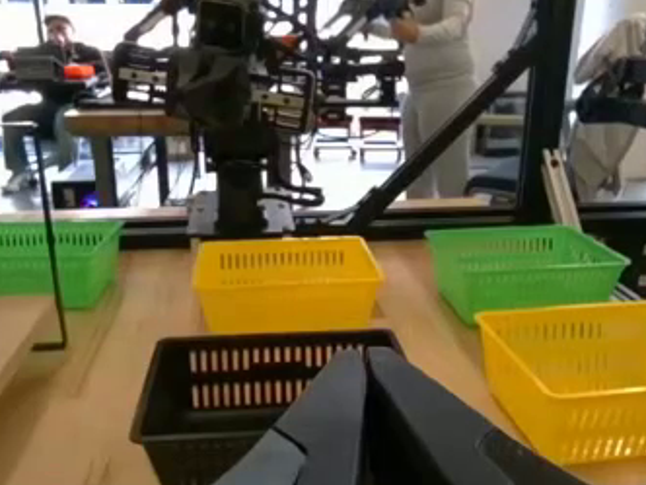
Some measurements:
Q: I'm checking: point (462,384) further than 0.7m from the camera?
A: No
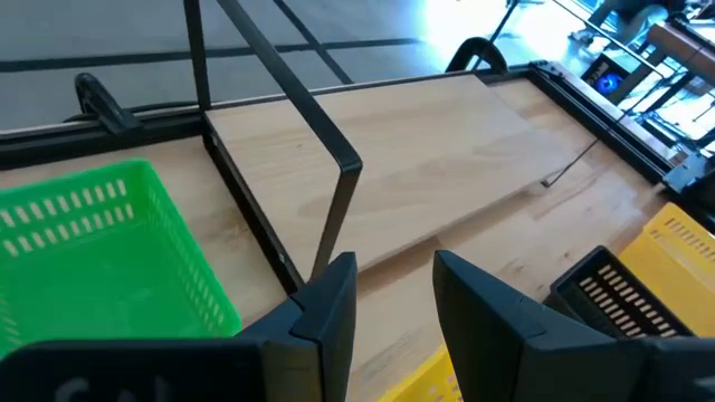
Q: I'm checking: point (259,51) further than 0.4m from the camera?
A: No
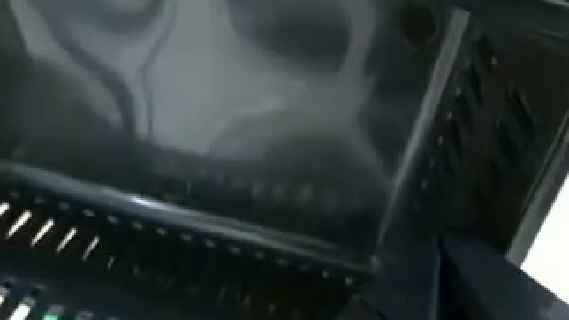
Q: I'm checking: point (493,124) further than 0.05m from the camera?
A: Yes
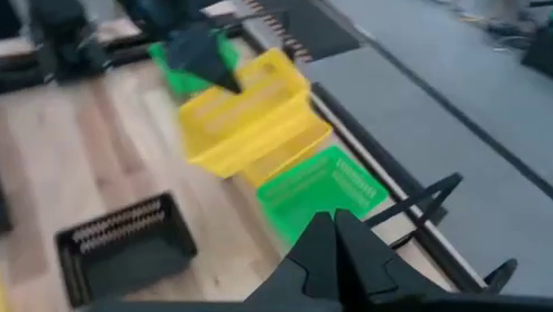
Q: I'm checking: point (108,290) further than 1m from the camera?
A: No
